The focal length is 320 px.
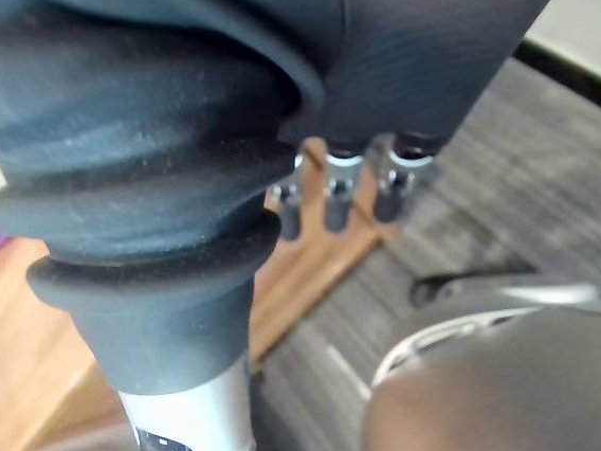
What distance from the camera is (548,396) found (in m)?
0.10

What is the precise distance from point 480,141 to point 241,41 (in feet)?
2.00

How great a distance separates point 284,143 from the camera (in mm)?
65

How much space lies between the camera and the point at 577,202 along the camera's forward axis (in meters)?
0.49

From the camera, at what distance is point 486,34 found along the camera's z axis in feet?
0.21

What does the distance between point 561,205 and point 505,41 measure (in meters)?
0.57

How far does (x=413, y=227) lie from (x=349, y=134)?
0.52 m

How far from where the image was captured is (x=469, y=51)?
0.224ft

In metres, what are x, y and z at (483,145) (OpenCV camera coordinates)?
(0.310, -0.135, 0.556)

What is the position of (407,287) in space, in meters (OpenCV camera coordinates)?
(0.187, 0.108, 0.551)

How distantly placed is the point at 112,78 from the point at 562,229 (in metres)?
0.62

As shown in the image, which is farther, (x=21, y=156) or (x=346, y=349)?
(x=346, y=349)

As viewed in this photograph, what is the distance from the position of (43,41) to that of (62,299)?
0.04 metres

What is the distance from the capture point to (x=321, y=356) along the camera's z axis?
0.58 metres

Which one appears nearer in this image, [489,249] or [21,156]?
[21,156]

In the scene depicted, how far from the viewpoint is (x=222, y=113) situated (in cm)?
5.3

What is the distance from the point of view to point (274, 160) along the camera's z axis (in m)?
0.06

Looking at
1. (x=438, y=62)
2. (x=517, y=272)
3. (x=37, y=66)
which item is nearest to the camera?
(x=37, y=66)

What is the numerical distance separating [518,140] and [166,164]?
632mm

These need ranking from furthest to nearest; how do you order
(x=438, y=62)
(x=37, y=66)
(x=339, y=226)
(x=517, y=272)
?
(x=517, y=272) > (x=339, y=226) > (x=438, y=62) > (x=37, y=66)

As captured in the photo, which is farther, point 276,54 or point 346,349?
point 346,349

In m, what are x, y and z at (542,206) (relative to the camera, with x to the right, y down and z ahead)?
(0.381, -0.029, 0.509)

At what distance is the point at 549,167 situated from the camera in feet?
1.69
